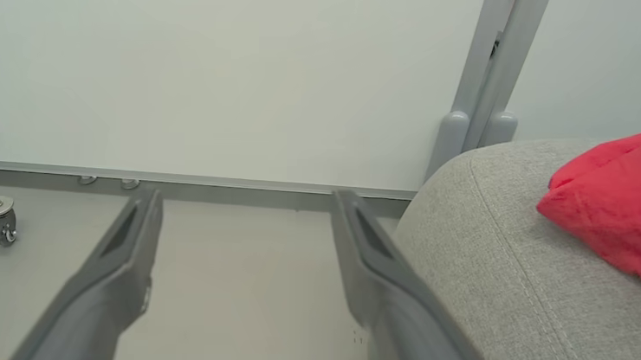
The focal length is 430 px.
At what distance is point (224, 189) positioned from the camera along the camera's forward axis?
2.778ft

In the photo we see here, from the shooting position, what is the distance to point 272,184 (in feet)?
2.536

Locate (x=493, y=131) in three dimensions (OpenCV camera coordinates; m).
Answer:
(0.260, -0.076, 0.717)

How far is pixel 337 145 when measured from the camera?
2.396ft

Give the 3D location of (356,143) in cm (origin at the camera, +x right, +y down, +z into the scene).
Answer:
(5.7, -6.1, 72.7)

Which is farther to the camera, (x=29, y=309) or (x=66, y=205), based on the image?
(x=66, y=205)

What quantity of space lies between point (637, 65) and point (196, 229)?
70.9 centimetres

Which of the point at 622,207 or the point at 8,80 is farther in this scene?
the point at 8,80

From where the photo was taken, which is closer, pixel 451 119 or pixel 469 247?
pixel 469 247

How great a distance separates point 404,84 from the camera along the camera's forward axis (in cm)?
67.1

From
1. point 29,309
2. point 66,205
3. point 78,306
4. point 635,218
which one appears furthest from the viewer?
point 66,205

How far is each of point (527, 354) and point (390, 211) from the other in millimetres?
567

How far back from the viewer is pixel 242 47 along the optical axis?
2.030 ft

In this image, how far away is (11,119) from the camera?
66.9 cm

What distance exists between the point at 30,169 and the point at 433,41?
74.5 centimetres

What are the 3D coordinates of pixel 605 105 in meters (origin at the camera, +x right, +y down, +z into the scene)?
(0.413, -0.112, 0.709)

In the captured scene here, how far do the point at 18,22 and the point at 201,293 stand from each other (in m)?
0.512

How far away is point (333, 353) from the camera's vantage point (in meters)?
0.601

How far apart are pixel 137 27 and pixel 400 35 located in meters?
0.383

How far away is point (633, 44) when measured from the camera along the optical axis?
653 millimetres

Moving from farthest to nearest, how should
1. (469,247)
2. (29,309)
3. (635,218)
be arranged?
1. (29,309)
2. (469,247)
3. (635,218)

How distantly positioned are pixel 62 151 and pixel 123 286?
2.543 ft

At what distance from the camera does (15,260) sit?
2.093 feet
